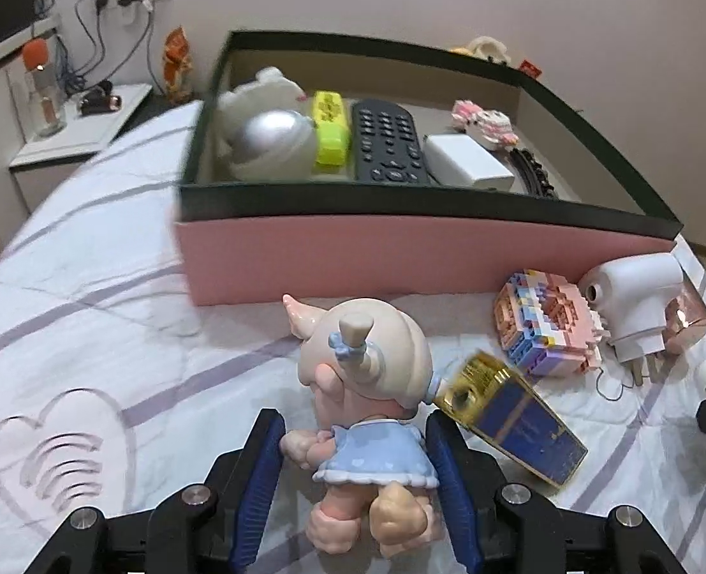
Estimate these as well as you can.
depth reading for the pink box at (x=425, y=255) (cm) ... 16.3
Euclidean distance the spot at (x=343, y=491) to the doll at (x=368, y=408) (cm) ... 2.3
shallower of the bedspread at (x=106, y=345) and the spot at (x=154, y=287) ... bedspread at (x=106, y=345)
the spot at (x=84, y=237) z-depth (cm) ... 17.0
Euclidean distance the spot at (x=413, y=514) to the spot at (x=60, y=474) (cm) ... 12.0
